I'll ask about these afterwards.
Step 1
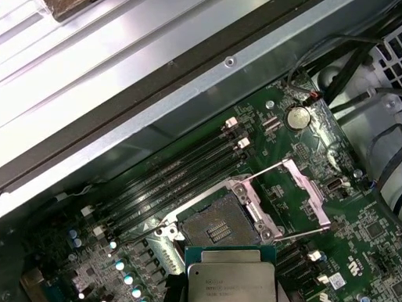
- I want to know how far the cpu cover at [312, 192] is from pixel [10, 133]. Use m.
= 0.292
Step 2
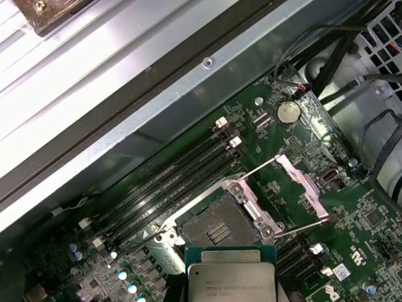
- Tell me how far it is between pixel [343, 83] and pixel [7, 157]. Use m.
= 0.334
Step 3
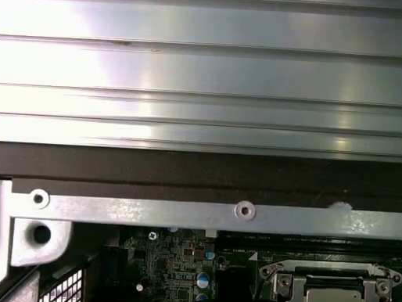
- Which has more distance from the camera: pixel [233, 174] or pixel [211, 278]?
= pixel [211, 278]
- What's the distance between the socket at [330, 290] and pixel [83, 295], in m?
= 0.163
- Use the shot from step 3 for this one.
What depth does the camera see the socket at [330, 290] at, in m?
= 0.205
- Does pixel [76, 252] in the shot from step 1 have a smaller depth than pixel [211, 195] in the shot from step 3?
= No.
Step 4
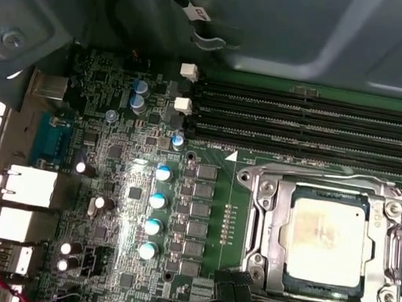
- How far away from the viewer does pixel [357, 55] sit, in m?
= 0.155
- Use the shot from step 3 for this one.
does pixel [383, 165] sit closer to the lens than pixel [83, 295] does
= Yes.
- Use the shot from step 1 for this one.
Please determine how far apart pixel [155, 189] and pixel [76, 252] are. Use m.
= 0.095
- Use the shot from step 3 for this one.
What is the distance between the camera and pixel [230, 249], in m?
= 0.218
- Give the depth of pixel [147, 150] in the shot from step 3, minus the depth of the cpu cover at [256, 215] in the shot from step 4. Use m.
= -0.089
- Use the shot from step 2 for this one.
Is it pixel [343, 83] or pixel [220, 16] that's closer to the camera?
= pixel [220, 16]
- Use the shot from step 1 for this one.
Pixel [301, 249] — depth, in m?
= 0.270
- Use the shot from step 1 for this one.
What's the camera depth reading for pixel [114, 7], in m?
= 0.309
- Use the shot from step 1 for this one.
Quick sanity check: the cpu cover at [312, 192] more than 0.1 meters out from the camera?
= Yes.
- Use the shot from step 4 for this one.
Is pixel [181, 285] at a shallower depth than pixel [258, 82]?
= Yes.
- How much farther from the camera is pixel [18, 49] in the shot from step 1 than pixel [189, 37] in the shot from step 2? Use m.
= 0.177
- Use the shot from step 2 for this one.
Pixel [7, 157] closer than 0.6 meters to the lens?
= Yes.
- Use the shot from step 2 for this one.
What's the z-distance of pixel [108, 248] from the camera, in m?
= 0.271
